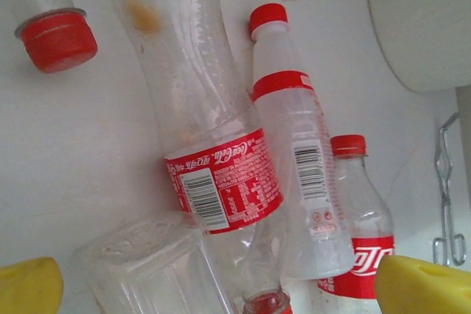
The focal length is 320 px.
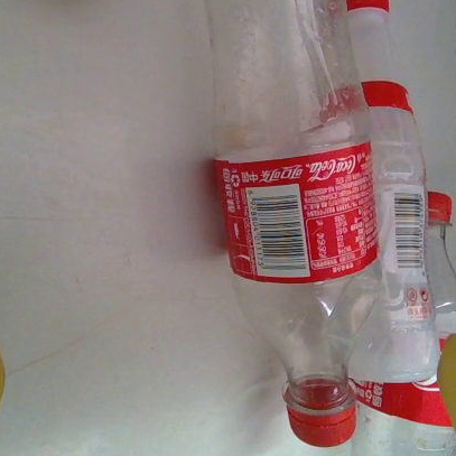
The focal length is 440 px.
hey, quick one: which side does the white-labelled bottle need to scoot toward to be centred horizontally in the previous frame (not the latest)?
left
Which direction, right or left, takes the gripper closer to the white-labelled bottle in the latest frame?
right
